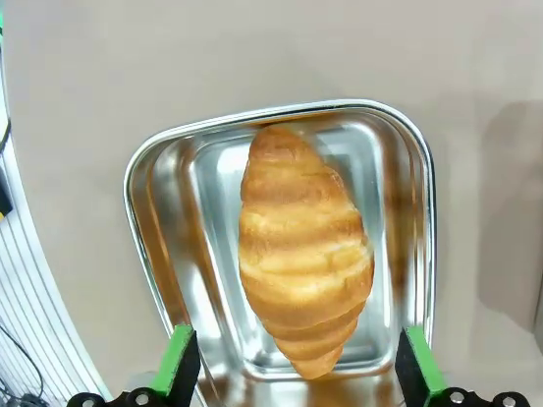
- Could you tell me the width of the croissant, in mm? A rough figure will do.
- Approx. 63 mm.
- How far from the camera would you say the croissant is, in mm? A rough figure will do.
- Approx. 155 mm.
